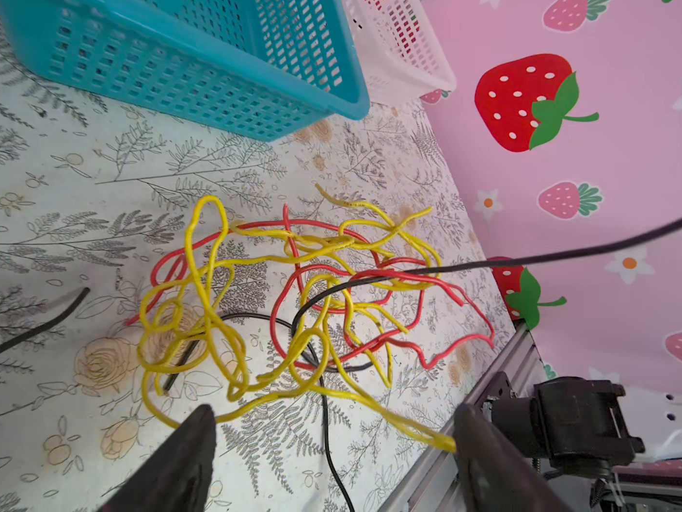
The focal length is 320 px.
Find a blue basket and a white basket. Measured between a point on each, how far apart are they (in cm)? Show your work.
Blue basket: pixel (242, 57), depth ≈ 19.5 cm
White basket: pixel (404, 64), depth ≈ 38.7 cm
Offset across the image ≈ 16.4 cm
Depth offset = 38.7 − 19.5 = 19.2 cm
Straight-line distance = √(offset across the image² + depth offset²) = √(16.4² + 19.2²) = 25.3 cm
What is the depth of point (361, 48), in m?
0.370
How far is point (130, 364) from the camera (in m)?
0.194
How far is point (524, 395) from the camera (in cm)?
54.4
